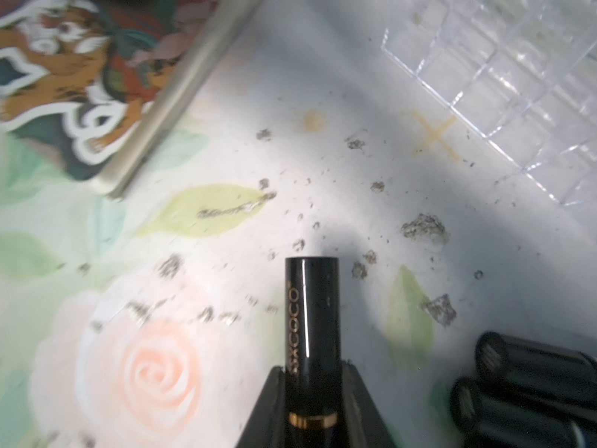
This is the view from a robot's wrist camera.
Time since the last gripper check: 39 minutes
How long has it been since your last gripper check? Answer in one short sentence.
It has been 39 minutes since my last gripper check.
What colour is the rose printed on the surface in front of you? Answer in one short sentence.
The printed rose is a pale pink or peach colour.
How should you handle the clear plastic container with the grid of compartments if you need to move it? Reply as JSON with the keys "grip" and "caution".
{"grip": "hold it gently by a sturdy outer wall", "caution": "avoid squeezing hard, as thin clear plastic can crack"}
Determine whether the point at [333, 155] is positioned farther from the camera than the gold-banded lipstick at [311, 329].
yes
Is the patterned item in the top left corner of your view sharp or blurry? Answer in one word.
Blurry
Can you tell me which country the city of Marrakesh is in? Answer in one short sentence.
Marrakesh is in Morocco.
